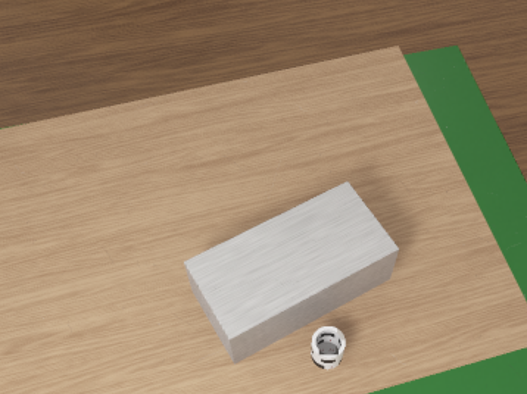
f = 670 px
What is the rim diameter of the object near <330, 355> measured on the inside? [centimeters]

2.5 cm

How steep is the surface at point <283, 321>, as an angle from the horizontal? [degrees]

90 deg

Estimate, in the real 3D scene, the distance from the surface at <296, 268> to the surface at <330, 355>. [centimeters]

8.9 cm

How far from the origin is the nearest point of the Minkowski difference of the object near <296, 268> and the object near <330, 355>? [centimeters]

2.1 cm

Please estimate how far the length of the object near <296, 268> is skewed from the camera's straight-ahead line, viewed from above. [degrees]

63 deg

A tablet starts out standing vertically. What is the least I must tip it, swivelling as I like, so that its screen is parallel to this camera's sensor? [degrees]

56 deg

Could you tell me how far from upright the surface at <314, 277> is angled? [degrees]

90 deg

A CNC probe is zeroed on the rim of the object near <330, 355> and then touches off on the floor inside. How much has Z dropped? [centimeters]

3.2 cm

